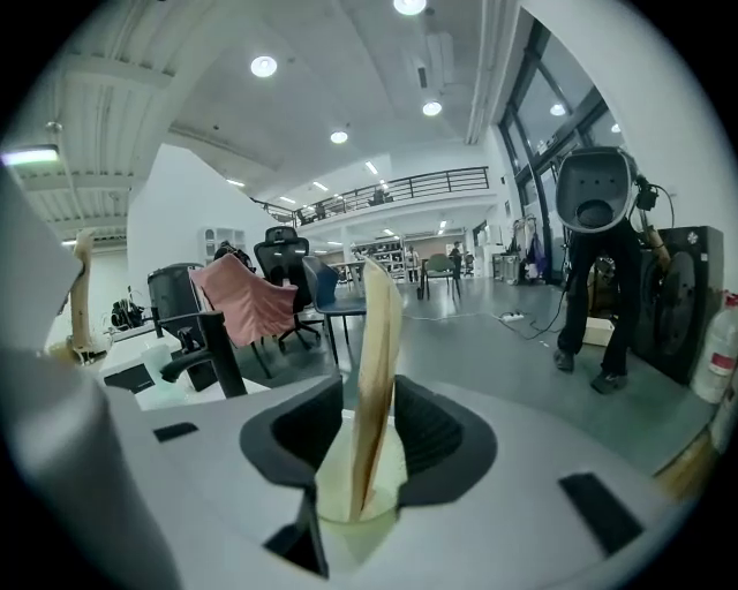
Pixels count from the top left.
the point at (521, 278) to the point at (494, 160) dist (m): 3.5
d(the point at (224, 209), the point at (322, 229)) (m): 3.8
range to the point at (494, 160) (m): 3.5
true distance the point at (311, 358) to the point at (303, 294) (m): 0.6
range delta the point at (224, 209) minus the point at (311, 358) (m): 1.4
